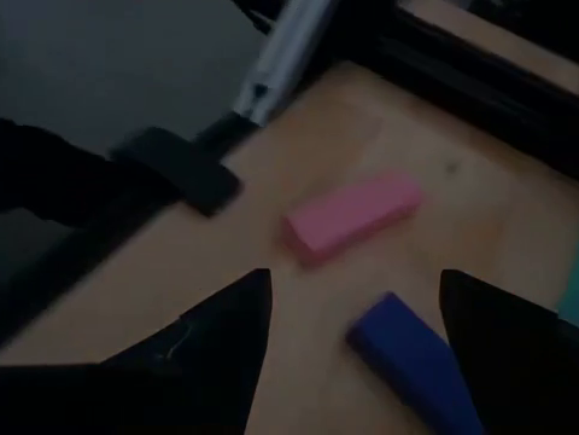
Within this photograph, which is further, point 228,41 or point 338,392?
point 228,41

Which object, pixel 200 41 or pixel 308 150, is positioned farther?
pixel 200 41

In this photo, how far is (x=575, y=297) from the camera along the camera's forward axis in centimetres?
18.1

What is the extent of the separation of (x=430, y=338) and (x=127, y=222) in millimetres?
138

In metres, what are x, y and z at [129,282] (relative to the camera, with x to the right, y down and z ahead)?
(-0.064, 0.026, 0.163)

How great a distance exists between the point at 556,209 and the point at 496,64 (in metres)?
0.13

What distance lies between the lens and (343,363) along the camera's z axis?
0.15 m

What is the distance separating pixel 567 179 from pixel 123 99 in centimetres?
28.5

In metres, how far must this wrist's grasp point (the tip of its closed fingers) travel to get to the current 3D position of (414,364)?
0.06

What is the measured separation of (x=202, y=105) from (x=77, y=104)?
0.212 ft

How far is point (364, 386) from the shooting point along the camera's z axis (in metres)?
0.15

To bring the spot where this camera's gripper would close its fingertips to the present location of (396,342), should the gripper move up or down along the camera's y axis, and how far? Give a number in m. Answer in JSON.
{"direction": "down", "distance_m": 0.029}

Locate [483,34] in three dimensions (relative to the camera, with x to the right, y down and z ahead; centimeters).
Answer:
(17.7, -16.7, 34.3)

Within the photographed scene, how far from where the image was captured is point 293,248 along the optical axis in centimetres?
18.3

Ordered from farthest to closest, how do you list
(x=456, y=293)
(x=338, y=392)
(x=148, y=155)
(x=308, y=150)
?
(x=308, y=150), (x=148, y=155), (x=338, y=392), (x=456, y=293)

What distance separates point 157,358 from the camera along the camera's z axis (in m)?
0.06

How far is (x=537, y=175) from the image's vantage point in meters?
0.25

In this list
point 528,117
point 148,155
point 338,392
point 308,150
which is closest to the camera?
point 338,392

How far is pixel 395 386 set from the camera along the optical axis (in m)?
0.15

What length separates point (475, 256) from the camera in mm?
197

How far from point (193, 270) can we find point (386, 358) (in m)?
0.09

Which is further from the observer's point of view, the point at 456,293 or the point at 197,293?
the point at 197,293

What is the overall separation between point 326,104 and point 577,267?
0.18 metres

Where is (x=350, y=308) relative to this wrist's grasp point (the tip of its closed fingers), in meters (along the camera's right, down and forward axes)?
(0.008, 0.021, 0.062)

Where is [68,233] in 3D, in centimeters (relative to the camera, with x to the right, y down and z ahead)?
(-9.3, 0.7, 17.3)

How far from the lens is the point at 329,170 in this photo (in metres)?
0.22

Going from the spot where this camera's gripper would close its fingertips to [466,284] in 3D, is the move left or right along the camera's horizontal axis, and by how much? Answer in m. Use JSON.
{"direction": "right", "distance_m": 0.023}
